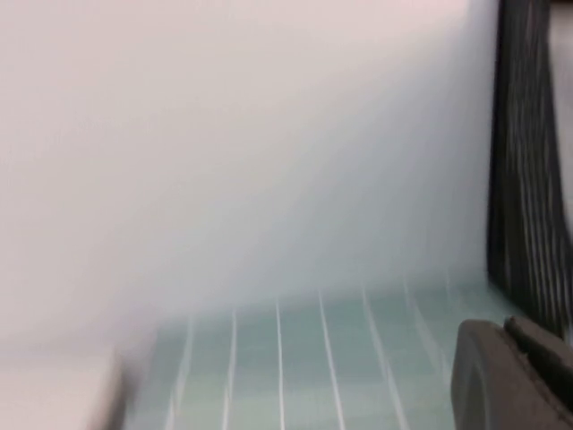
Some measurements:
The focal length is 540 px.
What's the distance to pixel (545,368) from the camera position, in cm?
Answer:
Roughly 9.3 centimeters.
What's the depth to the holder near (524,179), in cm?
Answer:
Roughly 51.3 centimeters.
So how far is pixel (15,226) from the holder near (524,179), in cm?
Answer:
Roughly 51.8 centimeters.
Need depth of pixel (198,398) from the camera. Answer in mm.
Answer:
Roughly 477 millimeters.
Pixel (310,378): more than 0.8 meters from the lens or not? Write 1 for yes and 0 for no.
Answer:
0
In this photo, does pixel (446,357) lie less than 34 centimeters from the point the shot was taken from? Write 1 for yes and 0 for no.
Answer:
0
